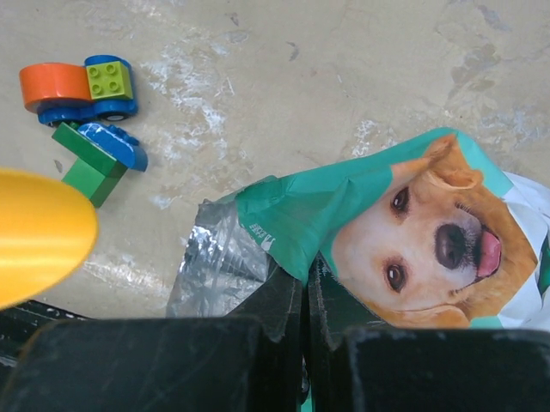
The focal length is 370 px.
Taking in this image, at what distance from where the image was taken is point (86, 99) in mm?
365

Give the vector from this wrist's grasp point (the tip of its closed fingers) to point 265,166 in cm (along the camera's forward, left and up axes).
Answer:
(24.9, 2.1, 7.0)

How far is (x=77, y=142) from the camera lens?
1.217 ft

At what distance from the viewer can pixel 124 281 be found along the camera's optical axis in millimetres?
404

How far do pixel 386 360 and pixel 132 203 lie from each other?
1.325ft

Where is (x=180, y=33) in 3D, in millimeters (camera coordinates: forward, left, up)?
(400, 98, 180)

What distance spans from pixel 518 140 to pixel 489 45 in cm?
10.7

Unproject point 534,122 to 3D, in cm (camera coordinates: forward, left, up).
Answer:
(38.1, -28.3, 9.2)

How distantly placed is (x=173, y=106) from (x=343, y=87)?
0.179 m

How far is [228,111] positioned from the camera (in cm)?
39.8

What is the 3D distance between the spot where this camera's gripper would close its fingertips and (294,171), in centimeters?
25.6

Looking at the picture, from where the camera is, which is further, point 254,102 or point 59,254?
point 254,102

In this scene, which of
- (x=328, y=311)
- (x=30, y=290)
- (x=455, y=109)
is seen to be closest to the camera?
(x=328, y=311)

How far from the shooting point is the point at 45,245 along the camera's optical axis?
15.0cm

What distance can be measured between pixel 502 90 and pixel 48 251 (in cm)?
43.1

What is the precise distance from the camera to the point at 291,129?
0.394 m

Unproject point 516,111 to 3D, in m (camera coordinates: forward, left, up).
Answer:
(0.382, -0.262, 0.104)

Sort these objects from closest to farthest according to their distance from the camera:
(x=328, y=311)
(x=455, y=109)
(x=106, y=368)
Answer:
(x=106, y=368) < (x=328, y=311) < (x=455, y=109)

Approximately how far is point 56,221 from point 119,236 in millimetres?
266

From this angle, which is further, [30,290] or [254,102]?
[254,102]

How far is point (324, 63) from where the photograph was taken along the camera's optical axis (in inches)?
15.44

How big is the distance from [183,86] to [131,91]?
53 mm

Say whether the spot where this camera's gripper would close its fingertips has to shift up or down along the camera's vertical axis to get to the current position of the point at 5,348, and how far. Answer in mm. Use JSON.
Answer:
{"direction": "down", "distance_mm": 120}

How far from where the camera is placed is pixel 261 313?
0.085m

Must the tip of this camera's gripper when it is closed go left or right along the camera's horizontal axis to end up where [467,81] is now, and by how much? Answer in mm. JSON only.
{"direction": "right", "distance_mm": 196}

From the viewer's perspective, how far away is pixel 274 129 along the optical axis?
395 millimetres
